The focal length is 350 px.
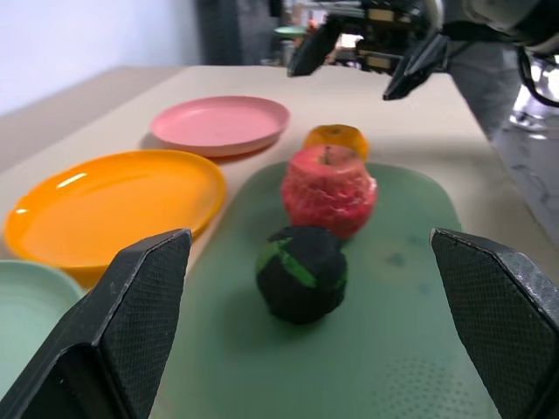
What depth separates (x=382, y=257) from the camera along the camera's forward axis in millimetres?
267

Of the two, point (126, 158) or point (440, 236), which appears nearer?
point (440, 236)

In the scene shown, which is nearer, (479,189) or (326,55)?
(326,55)

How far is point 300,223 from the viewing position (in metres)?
0.26

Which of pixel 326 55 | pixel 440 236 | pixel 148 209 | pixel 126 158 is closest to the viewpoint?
pixel 440 236

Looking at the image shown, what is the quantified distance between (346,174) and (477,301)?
175 mm

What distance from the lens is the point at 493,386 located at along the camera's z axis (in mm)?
72

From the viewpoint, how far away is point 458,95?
1.933 ft

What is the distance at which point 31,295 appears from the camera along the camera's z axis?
24.0 cm

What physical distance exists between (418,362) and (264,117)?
0.41m

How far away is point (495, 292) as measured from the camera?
0.234 ft

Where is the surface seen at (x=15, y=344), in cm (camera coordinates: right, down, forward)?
(-16.4, 8.3, 21.1)

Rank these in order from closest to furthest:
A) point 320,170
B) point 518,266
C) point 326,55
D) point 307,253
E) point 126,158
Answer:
point 518,266 < point 307,253 < point 320,170 < point 326,55 < point 126,158

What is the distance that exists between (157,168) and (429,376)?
13.01 inches

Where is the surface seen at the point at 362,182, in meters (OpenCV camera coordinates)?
(0.061, -0.021, 0.255)

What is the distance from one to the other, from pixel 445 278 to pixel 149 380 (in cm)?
7.7

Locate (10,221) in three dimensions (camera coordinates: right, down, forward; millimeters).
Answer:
(-235, 9, 296)

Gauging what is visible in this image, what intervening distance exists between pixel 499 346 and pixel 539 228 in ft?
0.94

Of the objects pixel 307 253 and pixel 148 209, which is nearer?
pixel 307 253

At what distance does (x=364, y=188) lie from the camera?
0.840 feet

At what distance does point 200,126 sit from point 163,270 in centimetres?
44.5

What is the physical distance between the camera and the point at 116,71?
81.2cm

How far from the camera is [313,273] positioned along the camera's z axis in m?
0.19
